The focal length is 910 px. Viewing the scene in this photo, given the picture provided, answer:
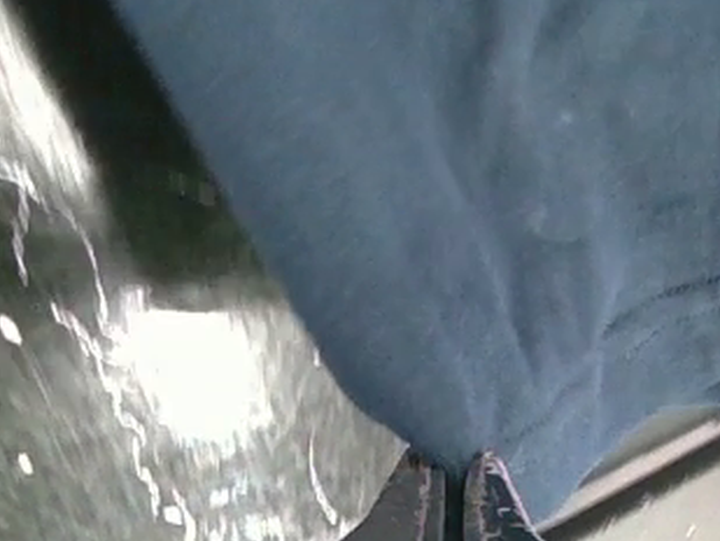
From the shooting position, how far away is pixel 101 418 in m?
0.20

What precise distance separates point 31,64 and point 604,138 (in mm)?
120

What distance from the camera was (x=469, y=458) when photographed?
0.13m

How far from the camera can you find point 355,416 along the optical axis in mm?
233

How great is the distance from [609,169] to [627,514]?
139 mm

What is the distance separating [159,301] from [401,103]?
0.07 meters

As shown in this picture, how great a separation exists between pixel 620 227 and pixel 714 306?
27 mm

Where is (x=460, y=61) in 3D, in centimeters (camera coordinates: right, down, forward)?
(2.2, -4.5, 19.9)

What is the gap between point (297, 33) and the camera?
0.588 ft

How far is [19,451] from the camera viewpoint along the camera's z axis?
0.652ft

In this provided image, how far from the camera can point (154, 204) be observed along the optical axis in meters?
0.20

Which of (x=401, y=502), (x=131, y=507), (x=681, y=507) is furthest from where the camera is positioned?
(x=681, y=507)

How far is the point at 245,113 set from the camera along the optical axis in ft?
0.58

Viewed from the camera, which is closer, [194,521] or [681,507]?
[194,521]

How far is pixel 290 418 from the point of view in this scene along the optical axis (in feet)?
0.74

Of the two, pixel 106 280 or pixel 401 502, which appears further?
pixel 106 280

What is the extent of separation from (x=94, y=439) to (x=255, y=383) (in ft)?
0.12

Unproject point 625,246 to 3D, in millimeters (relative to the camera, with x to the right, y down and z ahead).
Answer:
(59, -5, 197)

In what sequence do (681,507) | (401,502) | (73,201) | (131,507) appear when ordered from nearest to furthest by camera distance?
(401,502) → (73,201) → (131,507) → (681,507)

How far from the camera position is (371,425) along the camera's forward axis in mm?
236

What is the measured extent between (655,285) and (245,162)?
90 millimetres

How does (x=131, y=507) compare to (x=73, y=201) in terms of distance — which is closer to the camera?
(x=73, y=201)

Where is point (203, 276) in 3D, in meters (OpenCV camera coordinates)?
(-0.034, 0.002, 0.206)
